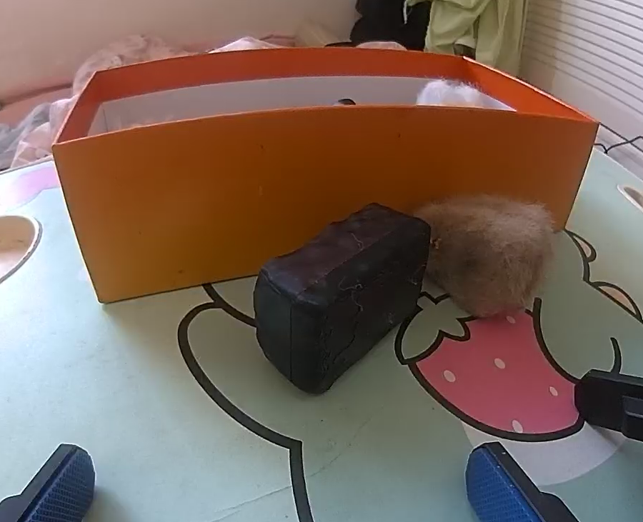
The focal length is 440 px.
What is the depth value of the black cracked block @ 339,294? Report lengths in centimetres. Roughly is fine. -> 11
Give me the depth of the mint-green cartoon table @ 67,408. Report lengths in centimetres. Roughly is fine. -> 12
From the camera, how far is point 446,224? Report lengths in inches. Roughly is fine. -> 6
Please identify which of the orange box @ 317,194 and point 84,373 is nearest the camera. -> point 84,373
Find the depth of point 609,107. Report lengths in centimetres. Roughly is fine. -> 76
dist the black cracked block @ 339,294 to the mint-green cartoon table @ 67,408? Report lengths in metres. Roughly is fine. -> 0.09
